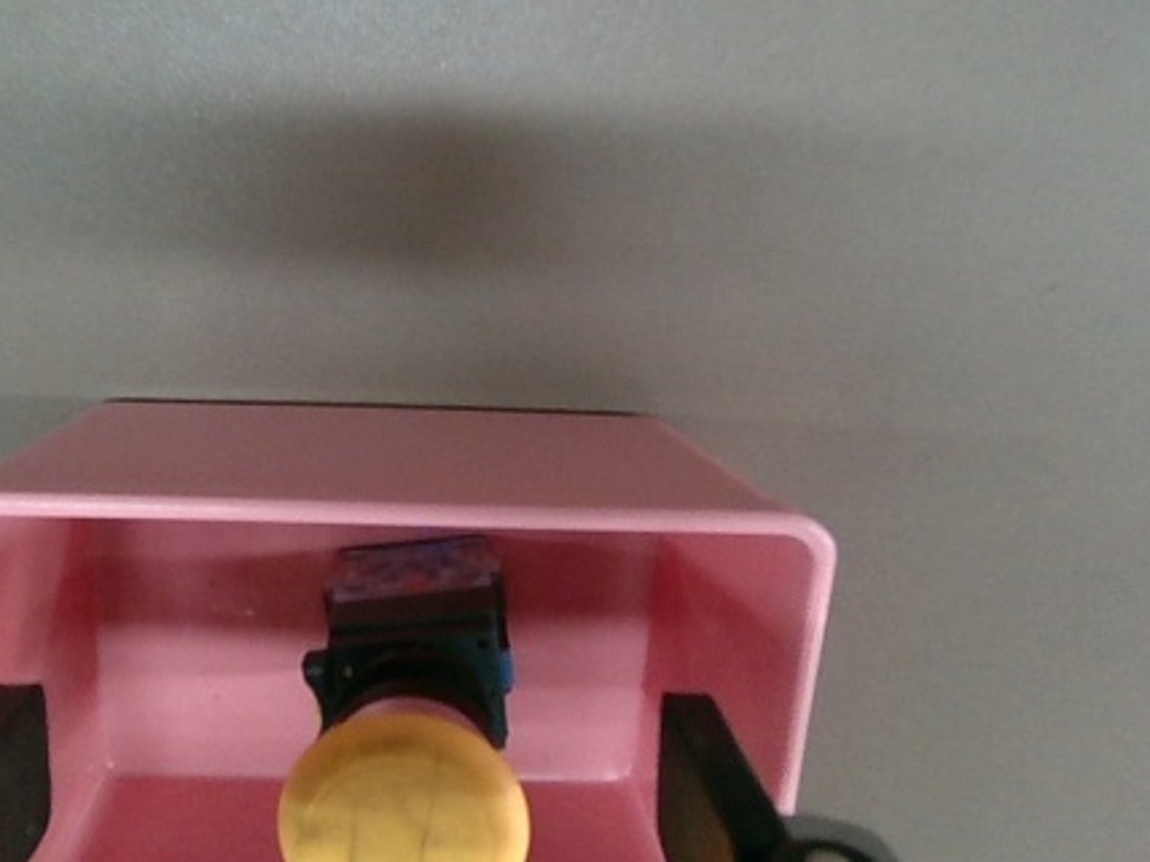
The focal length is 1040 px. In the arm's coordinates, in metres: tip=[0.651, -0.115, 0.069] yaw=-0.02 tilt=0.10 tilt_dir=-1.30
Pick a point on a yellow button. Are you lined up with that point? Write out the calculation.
Yellow button: pixel (404, 833)
Spot straight below the gripper: (362, 718)
Error right in the image ≈ 0.006 m
Error up in the image ≈ -0.013 m
Image right, in the arm's axes = (cos(yaw), sin(yaw)) = (cos(-0.02), sin(-0.02)) = (1.000, -0.020)
Image up, in the arm's axes = (-sin(yaw), cos(yaw)) = (0.020, 1.000)
Move = error right × image right + error up × image up = 0.006 × (1.000, -0.020) + (-0.013) × (0.020, 1.000) = (0.006, -0.013) m
Goal = tip + move = (0.651, -0.115) + (0.006, -0.013) = (0.657, -0.128) m
Length of the move = √(0.006² + (-0.013)²) = 0.014 m
Lined up (within 0.02 m)? 0.014 < 0.02, so yes
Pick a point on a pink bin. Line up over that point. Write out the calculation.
Pink bin: pixel (372, 514)
Spot straight below the gripper: (362, 718)
Error right in the image ≈ 0.002 m
Error up in the image ≈ 0.032 m
Image right, in the arm's axes = (cos(yaw), sin(yaw)) = (cos(-0.02), sin(-0.02)) = (1.000, -0.020)
Image up, in the arm's axes = (-sin(yaw), cos(yaw)) = (0.020, 1.000)
Move = error right × image right + error up × image up = 0.002 × (1.000, -0.020) + 0.032 × (0.020, 1.000) = (0.003, 0.032) m
Goal = tip + move = (0.651, -0.115) + (0.003, 0.032) = (0.654, -0.083) m
Length of the move = √(0.003² + 0.032²) = 0.032 m
Already lined up (within 0.02 m)? 0.032 ≥ 0.02, so no
